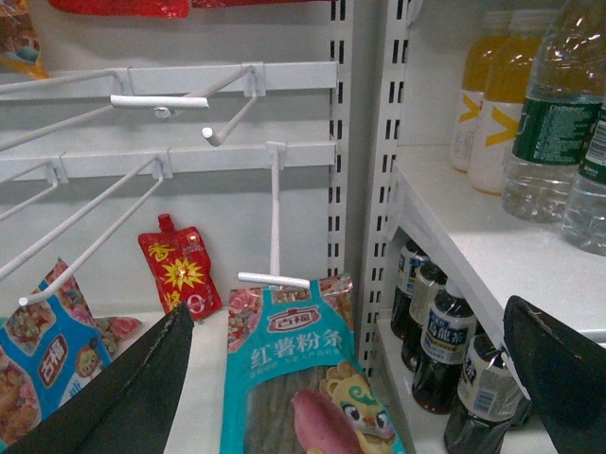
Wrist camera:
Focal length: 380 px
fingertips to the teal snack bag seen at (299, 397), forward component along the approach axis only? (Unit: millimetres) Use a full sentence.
Looking down the gripper's axis, the fingertips are behind the teal snack bag seen at (299, 397) by 195mm.

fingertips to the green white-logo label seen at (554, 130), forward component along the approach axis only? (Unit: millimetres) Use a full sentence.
Looking down the gripper's axis, the fingertips are behind the green white-logo label seen at (554, 130) by 252mm.

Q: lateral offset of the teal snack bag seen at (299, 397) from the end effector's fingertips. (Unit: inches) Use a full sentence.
The left/right gap between the gripper fingers and the teal snack bag seen at (299, 397) measures 0.9in left.

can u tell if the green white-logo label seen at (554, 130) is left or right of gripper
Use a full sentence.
The lateral correction needed for the green white-logo label seen at (554, 130) is to the right.

